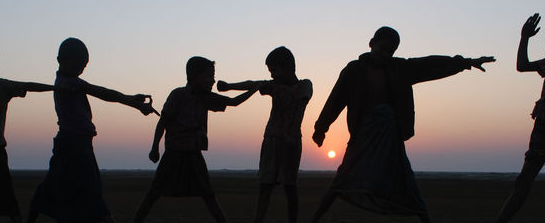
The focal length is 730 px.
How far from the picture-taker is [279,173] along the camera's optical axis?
6899mm

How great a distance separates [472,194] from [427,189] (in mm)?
5559

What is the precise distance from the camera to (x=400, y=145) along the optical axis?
658cm

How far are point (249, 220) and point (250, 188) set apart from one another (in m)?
17.0

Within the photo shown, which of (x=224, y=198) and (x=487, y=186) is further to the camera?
(x=487, y=186)

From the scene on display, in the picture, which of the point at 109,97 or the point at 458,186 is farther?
the point at 458,186

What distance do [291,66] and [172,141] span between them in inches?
53.8

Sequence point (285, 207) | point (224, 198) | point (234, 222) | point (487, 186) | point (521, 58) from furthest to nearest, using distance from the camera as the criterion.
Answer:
point (487, 186)
point (224, 198)
point (285, 207)
point (234, 222)
point (521, 58)

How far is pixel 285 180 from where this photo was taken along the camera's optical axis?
6886mm

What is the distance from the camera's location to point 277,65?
23.1 ft

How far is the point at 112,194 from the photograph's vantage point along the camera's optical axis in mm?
19912

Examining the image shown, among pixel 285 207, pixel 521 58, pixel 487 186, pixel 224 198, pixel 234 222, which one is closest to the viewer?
pixel 521 58

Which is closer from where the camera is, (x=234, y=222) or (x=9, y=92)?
(x=9, y=92)

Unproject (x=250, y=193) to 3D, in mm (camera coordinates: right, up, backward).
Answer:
(-644, -2401, -21210)

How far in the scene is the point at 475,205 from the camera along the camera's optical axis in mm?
14501

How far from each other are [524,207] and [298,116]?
7662 millimetres

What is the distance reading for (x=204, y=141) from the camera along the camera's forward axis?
22.7 feet

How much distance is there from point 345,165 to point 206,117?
143 cm

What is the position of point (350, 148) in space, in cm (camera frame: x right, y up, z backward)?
(71, -34, -661)

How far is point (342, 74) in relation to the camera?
6.81 metres

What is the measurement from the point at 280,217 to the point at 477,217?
2994 mm

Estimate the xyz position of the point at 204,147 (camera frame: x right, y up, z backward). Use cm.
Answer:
(-65, -34, -690)

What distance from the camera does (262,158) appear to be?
278 inches
